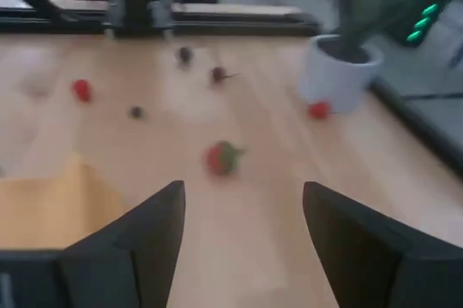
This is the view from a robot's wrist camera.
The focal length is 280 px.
Q: fingertip offset to the tan cloth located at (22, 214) in gripper frame? Roughly is fine. Spell it out.
Sixteen centimetres left, six centimetres down and eight centimetres forward

how far the strawberry located at (223, 153) from gripper fingers
Roughly is fine. Spell it out.
Eighteen centimetres

